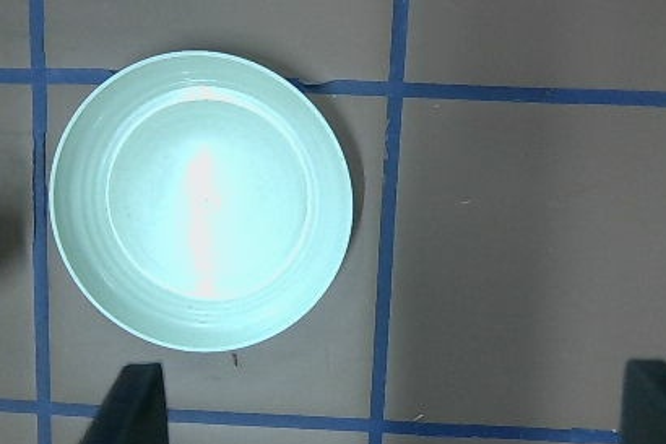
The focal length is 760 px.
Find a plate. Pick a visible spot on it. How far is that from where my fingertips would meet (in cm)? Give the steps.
Where the fingertips would meet: at (392, 377), depth ≈ 15.9 cm
Plate: at (203, 195), depth ≈ 51.2 cm
Forward = object depth - fingertip depth = 51.2 - 15.9 = 35.3 cm
Right of the fingertips ≈ -10.2 cm
Down from the fingertips ≈ -3.6 cm
Straight-line distance = √(forward² + right² + down²) = √(35.3² + (-10.2)² + (-3.6)²) = 36.9 cm
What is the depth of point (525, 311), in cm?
52.4
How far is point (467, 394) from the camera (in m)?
0.54
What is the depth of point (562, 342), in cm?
52.7
